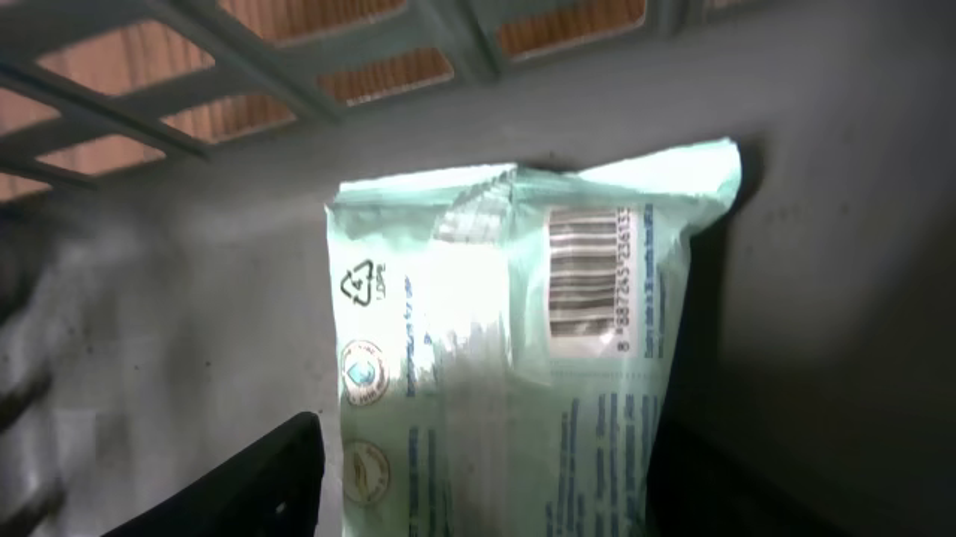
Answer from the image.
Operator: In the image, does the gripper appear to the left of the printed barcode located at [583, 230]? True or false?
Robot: true
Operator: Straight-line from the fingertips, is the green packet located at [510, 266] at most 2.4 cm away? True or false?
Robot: false
